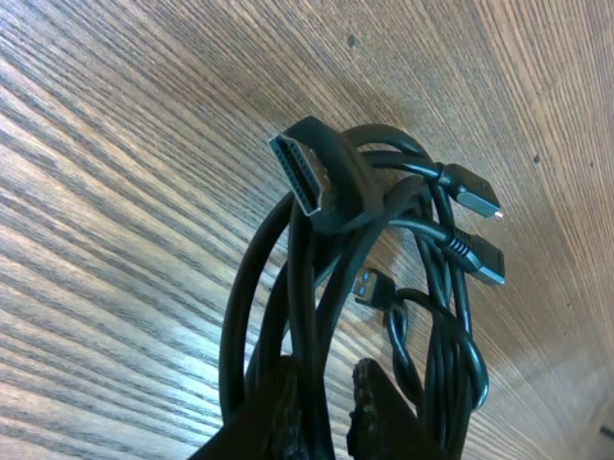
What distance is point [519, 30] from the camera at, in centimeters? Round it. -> ~16 cm
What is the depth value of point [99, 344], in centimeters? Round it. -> ~15 cm
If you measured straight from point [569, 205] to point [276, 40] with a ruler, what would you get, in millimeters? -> ~208 mm
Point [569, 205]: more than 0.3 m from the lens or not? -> No
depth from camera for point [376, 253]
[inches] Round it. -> ~7 in
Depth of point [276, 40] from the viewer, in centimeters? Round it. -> ~13 cm
